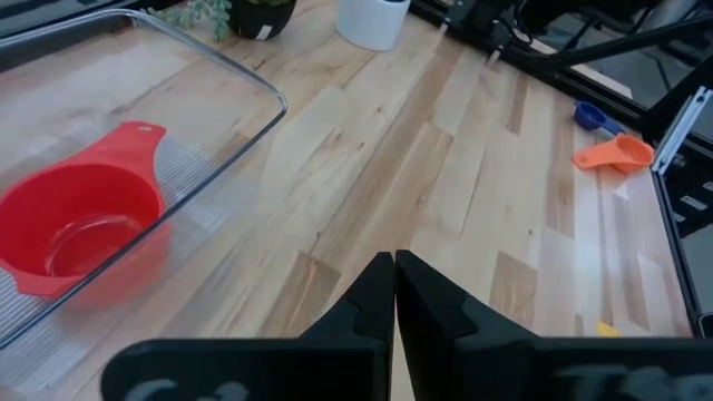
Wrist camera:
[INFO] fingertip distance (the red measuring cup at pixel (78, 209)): 25 centimetres
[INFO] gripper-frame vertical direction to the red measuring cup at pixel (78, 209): down
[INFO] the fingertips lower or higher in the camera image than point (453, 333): higher
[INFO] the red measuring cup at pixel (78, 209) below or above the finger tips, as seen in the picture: above
